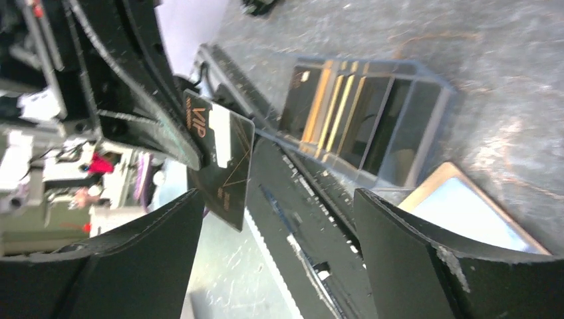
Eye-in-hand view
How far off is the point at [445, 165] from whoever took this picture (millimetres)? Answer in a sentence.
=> The camera sees the point at [445, 165] at a depth of 225 millimetres.
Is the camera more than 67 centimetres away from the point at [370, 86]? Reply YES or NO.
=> NO
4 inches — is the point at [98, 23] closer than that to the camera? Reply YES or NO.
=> NO
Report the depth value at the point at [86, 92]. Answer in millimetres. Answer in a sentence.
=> The range from the camera to the point at [86, 92] is 179 millimetres.
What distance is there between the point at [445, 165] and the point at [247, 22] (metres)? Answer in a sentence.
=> The real-world distance between the point at [445, 165] and the point at [247, 22] is approximately 0.451 metres.
